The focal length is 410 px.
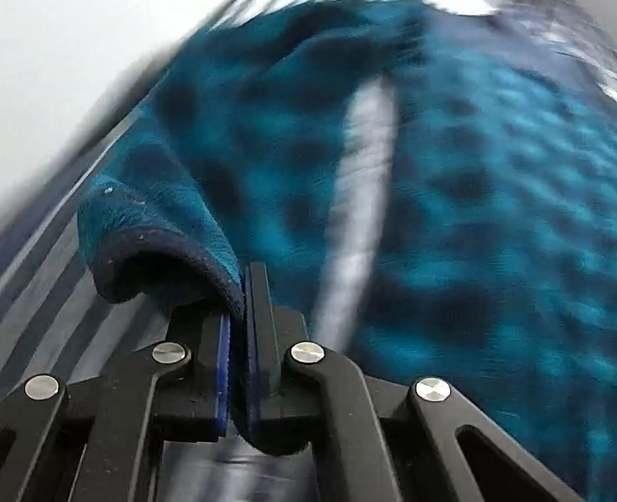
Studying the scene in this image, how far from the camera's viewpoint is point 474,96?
13.86 inches

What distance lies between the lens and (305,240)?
9.01 inches

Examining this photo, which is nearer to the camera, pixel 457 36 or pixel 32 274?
pixel 32 274

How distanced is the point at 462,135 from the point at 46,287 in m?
0.31

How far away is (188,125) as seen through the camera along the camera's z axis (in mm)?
250

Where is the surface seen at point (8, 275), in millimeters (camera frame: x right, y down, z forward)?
(-161, 21, 177)

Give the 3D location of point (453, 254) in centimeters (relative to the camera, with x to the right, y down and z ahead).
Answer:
(8.5, 0.5, 22.7)

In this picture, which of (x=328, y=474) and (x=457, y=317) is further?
(x=457, y=317)

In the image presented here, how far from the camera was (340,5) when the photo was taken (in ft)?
1.06

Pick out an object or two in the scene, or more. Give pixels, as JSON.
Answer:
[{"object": "sleeve cuff", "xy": [161, 275]}]

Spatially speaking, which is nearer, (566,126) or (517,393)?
(517,393)

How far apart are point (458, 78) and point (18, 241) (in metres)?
0.40

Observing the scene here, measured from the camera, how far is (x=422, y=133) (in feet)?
0.94

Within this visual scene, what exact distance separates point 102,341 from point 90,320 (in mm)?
13

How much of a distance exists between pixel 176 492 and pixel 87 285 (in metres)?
0.12

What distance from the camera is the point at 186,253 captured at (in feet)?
0.33

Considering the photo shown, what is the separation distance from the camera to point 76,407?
6.1 centimetres

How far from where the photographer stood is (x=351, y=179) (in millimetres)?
251
